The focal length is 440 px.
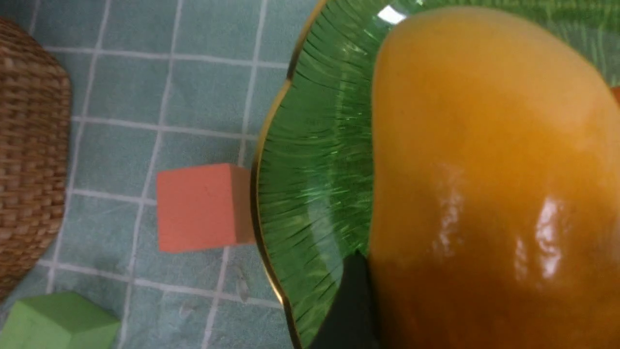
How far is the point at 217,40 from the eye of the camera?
0.246 m

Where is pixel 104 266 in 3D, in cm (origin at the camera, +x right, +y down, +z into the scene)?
(-11.6, 4.5, 23.9)

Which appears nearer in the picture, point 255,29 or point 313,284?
point 313,284

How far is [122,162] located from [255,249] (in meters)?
0.092

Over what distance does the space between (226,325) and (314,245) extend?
0.203 ft

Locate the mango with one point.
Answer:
[485,169]

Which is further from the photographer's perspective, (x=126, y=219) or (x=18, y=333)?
(x=126, y=219)

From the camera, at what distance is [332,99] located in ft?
0.693

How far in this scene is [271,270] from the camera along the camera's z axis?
18.4cm

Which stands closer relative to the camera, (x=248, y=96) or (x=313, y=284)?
(x=313, y=284)

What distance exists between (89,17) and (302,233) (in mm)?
187

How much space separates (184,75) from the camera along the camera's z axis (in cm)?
24.7

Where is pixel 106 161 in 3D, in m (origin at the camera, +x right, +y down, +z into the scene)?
(-0.119, -0.012, 0.247)

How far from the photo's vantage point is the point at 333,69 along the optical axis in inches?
8.21

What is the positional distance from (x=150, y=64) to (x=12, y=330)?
15.2 cm

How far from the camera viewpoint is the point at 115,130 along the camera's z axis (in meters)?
0.249

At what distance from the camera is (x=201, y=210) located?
0.197m

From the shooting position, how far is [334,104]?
21.3 cm

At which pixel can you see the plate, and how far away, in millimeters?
(315,159), 210 millimeters
